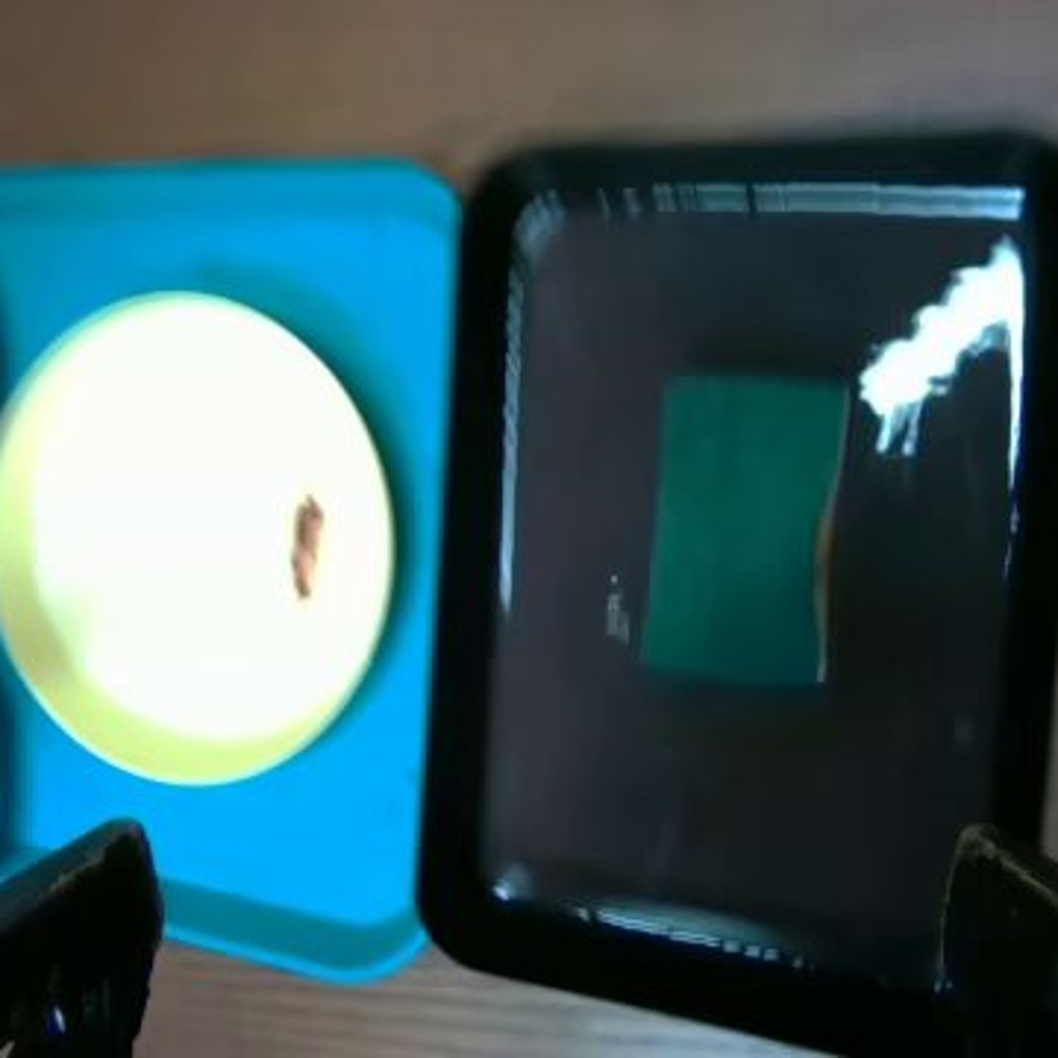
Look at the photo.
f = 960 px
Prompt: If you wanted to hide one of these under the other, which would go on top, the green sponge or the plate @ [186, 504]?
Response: The plate

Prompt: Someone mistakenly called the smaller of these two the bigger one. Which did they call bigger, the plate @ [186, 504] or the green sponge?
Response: The green sponge

